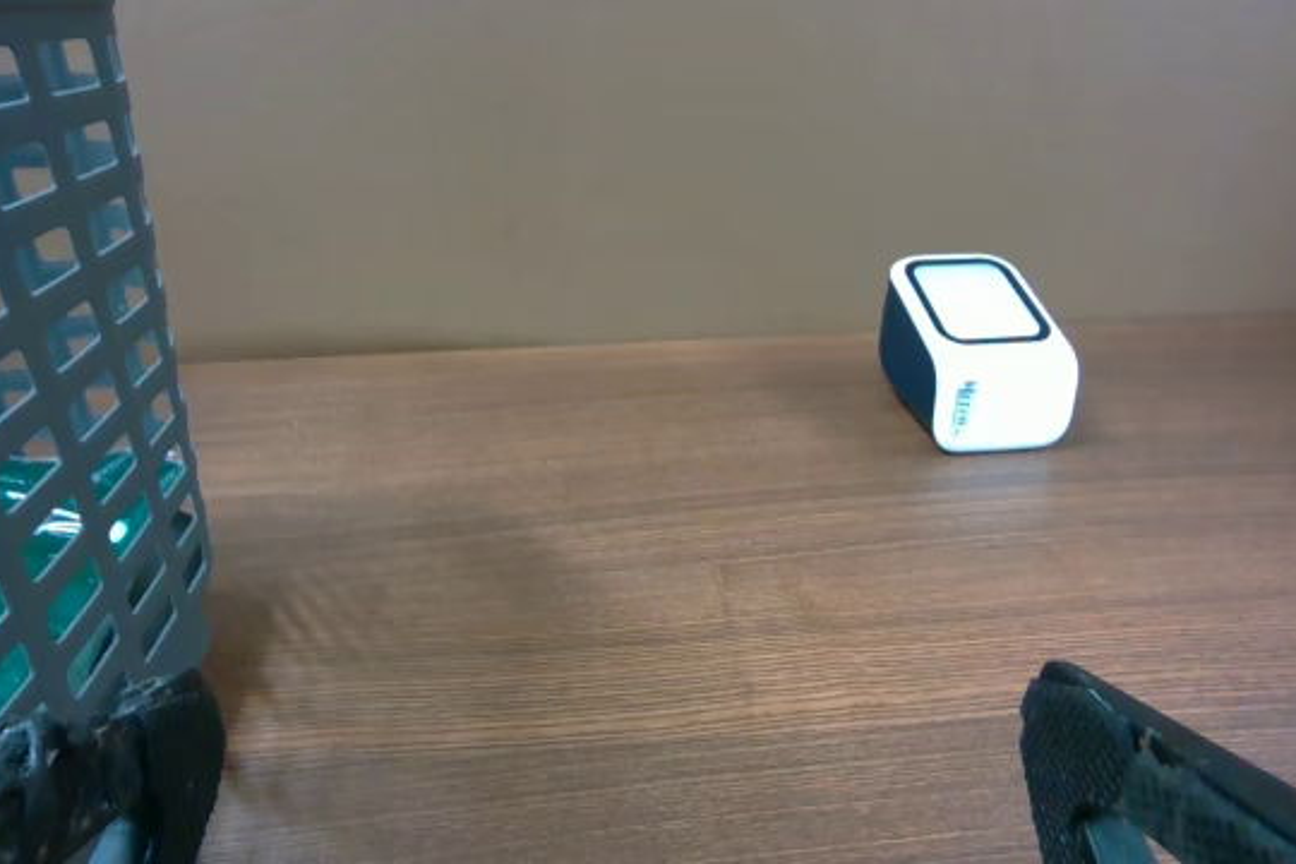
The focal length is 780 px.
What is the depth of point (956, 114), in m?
0.560
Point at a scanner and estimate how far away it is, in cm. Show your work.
Position in the image: (978, 356)
Endpoints: (879, 354), (1076, 354)
Size in the image = 1076 - 879 = 197 px
True size ≈ 11.9 cm
Distance = focal length * true size / size in the image = 780 * 11.9 / 197 = 47.1 cm
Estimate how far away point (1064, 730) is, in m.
0.085
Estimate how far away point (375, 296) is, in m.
0.603
